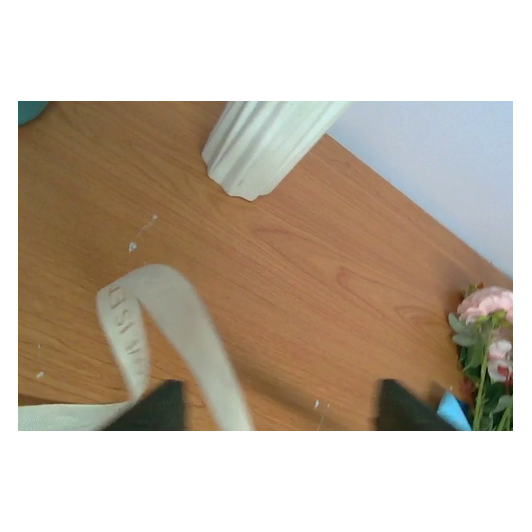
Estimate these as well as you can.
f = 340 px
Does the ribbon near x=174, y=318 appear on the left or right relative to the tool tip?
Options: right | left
left
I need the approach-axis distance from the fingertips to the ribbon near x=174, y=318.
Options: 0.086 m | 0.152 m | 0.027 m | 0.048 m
0.152 m
